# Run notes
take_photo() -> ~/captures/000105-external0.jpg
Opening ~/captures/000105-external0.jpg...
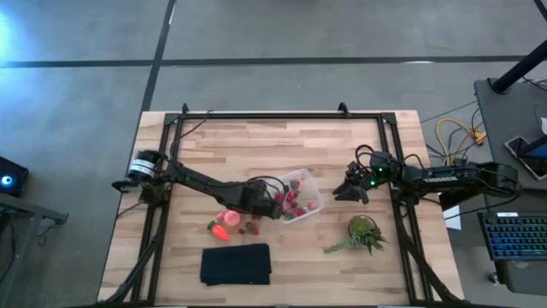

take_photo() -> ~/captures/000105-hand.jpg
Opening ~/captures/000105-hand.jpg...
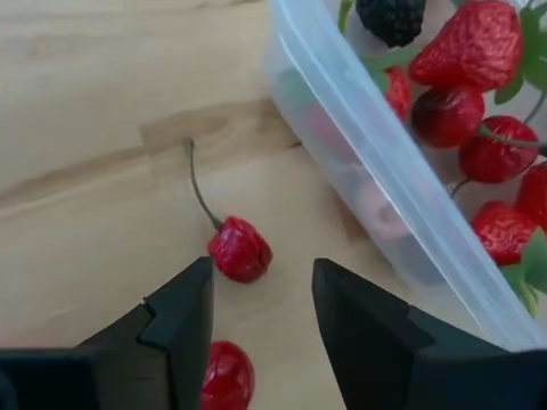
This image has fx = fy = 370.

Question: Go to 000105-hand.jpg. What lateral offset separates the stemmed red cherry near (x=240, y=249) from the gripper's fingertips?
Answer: left by 0.007 metres

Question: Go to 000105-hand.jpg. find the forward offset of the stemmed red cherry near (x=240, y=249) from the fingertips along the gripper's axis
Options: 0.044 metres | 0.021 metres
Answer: 0.021 metres

